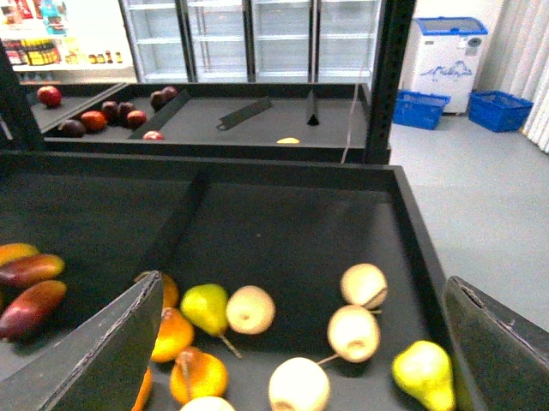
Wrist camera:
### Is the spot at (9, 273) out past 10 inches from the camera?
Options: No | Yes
Yes

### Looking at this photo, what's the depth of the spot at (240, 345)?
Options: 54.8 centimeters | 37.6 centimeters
54.8 centimeters

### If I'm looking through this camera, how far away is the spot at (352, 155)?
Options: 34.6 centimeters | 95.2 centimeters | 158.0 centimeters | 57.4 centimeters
95.2 centimeters

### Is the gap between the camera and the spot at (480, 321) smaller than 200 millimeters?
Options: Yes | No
Yes

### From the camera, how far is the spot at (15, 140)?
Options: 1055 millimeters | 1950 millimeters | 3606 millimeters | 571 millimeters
1055 millimeters

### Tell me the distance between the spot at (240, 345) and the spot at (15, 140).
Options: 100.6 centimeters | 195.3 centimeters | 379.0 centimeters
100.6 centimeters

